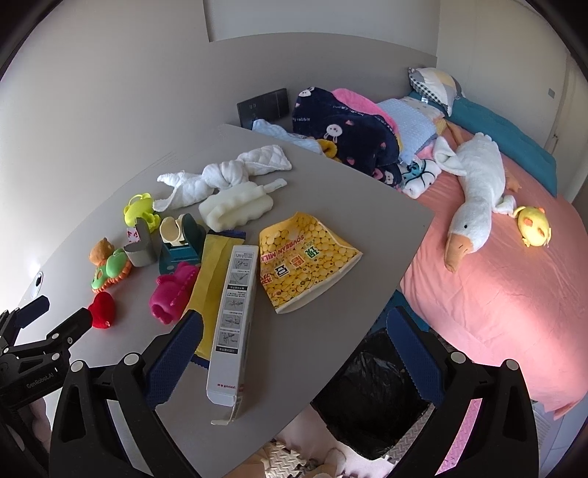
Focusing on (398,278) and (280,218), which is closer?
(398,278)

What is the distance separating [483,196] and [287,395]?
83.2 centimetres

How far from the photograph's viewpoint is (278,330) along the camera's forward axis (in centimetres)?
19.6

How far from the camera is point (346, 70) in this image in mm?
665

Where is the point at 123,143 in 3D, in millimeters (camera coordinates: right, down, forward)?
(-337, -206, 316)

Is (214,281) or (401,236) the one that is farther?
(401,236)

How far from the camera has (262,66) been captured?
440 mm

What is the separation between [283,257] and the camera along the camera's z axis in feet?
0.729

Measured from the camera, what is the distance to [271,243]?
0.688ft

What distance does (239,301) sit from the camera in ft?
0.613

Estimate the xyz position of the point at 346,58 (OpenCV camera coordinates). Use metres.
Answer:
(0.201, -0.722, 0.620)

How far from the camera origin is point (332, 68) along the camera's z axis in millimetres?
610

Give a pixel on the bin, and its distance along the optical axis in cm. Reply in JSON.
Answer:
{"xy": [371, 390], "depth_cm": 70.8}

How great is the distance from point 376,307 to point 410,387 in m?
0.785

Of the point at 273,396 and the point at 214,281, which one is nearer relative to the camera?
the point at 273,396

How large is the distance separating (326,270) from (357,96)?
583 millimetres

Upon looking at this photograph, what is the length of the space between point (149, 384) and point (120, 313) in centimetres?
22.0

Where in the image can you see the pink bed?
(496, 294)

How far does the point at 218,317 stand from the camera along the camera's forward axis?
0.178 m
